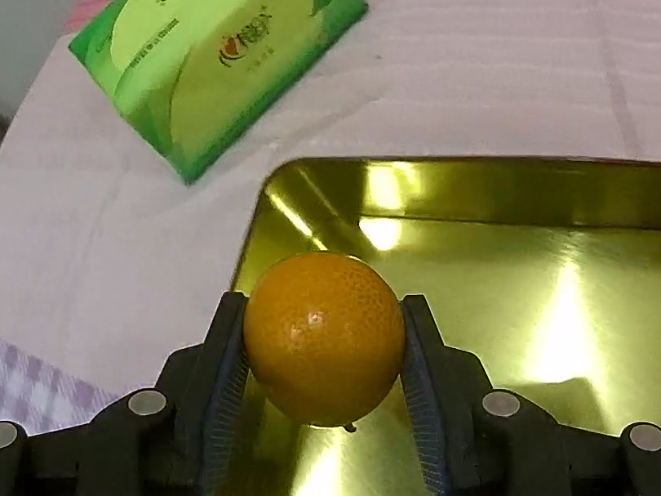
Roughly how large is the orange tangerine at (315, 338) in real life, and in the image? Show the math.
Actual size ≈ 3.4 cm
Opposite edges: (243, 328), (403, 352)
Size in pixels = √((403 - 243)² + (352 - 328)²) = 162 px
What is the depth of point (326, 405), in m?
0.095
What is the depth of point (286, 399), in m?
0.097
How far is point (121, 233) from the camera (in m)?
0.377
